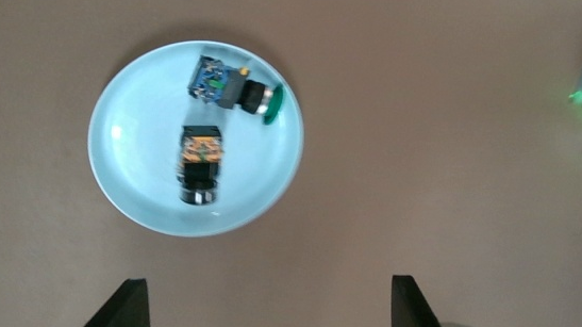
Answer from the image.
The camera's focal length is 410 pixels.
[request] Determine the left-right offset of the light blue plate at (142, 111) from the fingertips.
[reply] 12 centimetres left
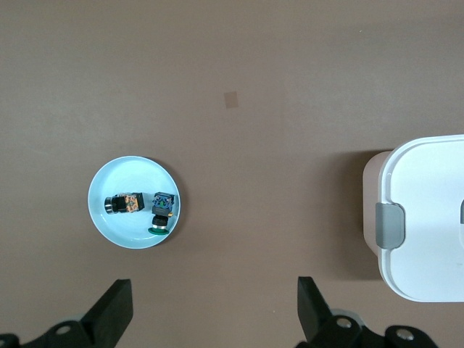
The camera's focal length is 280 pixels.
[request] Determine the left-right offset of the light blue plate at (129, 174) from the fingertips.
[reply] 20 centimetres left
